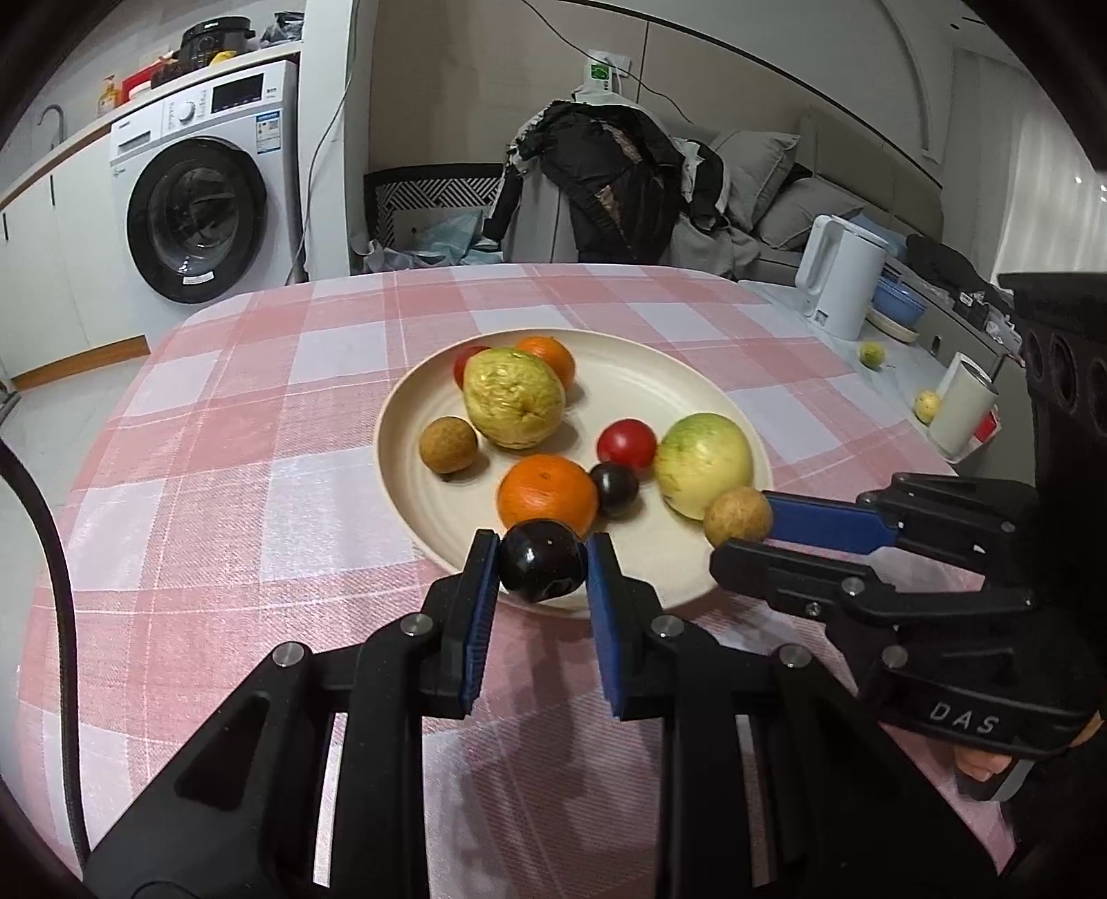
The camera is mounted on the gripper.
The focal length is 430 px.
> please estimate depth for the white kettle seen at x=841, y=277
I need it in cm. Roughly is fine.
about 60 cm
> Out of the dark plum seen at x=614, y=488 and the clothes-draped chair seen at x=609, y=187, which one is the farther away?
the clothes-draped chair
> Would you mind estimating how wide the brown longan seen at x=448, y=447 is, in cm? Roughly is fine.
about 3 cm
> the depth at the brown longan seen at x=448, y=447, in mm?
about 186 mm
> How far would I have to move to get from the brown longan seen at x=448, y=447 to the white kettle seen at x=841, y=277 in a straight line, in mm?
about 778 mm
